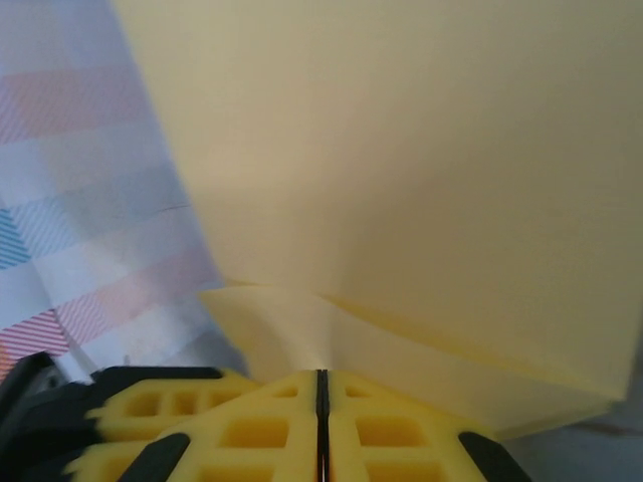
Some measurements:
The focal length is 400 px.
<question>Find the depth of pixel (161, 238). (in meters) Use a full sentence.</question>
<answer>The range from the camera to pixel (161, 238) is 0.154m.</answer>
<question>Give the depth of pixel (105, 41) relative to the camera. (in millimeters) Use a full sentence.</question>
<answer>The camera sees pixel (105, 41) at a depth of 123mm.</answer>
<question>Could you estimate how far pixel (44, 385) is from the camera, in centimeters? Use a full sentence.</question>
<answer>The estimated depth of pixel (44, 385) from the camera is 14.2cm.</answer>
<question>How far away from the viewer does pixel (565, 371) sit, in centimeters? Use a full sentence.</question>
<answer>Relative to the camera, pixel (565, 371) sits at a depth of 5.8cm.</answer>
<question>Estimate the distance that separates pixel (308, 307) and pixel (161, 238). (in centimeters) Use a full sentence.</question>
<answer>The distance separating pixel (308, 307) and pixel (161, 238) is roughly 8.2cm.</answer>
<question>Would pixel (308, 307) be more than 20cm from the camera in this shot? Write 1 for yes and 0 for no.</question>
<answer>0</answer>
